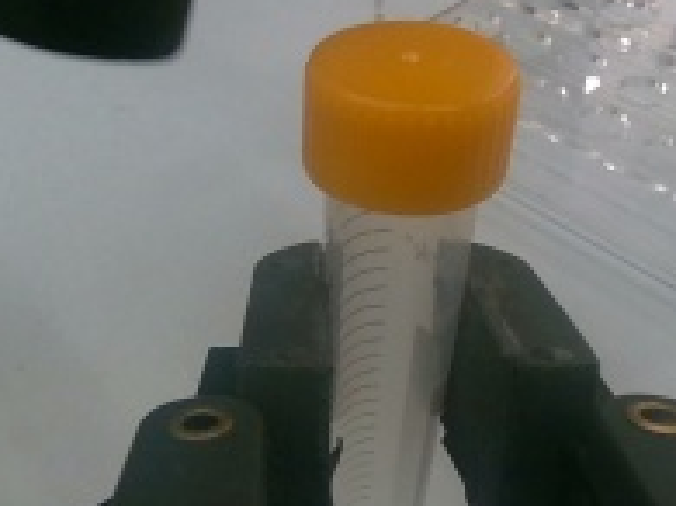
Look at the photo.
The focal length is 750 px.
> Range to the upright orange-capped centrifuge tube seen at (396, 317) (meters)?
0.079
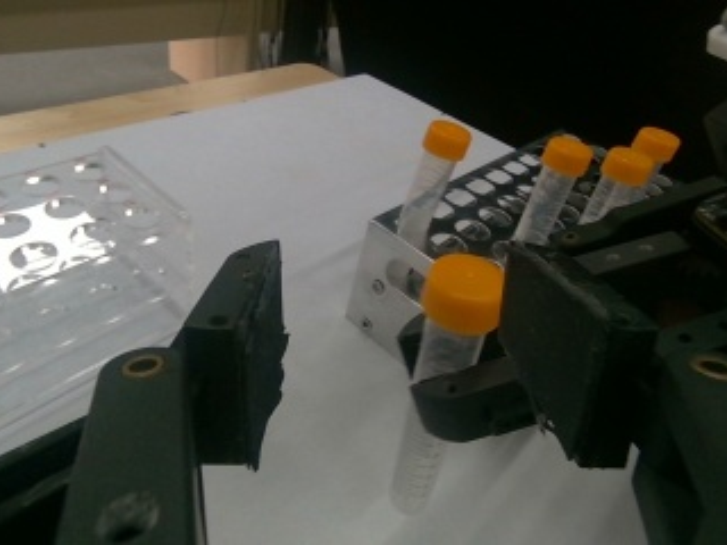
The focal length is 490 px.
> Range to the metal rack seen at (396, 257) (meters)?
0.255
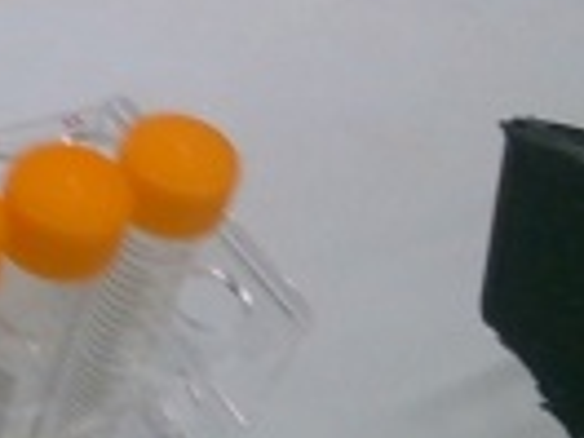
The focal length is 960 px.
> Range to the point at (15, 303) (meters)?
0.153
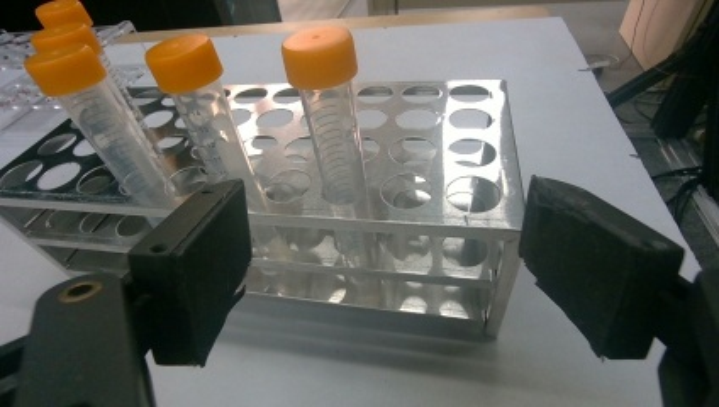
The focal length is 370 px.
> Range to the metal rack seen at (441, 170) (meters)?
0.141
